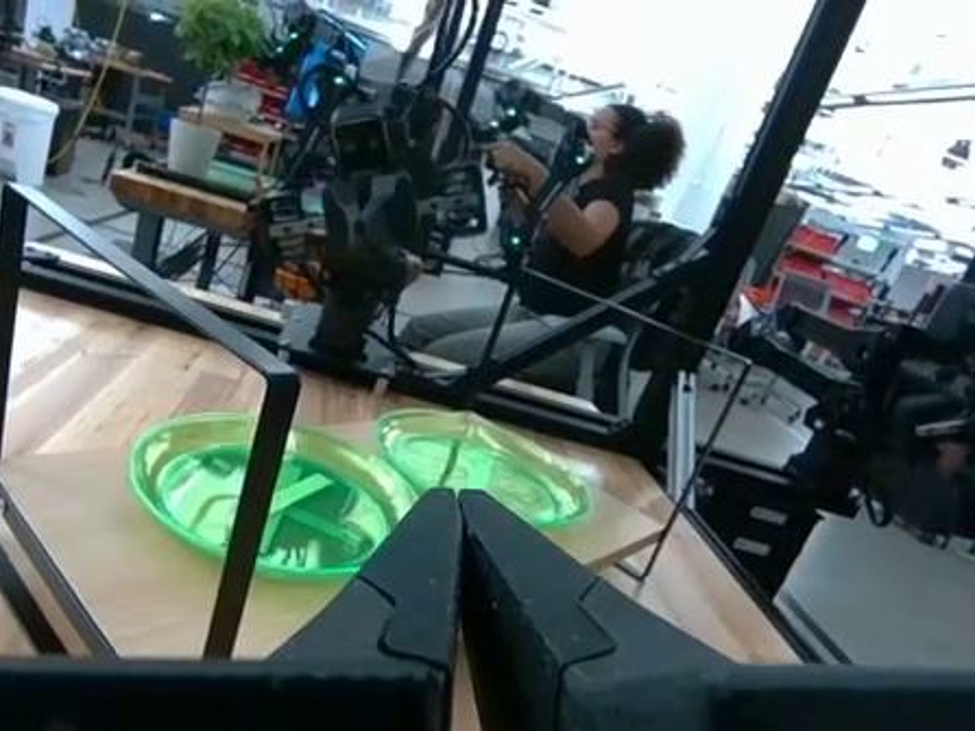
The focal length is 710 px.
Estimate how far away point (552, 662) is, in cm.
6.1
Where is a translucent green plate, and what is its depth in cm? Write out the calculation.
Pixel: (450, 450)
Edge pixels: (377, 431), (592, 496)
Size in the image = sqrt((592 - 377)^2 + (496 - 431)^2) = 225 px
Physical size ≈ 16.9 cm
Depth = focal length * physical size / size in the image = 710 * 16.9 / 225 = 53.3 cm
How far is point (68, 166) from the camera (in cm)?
501.2
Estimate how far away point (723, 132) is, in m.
4.710
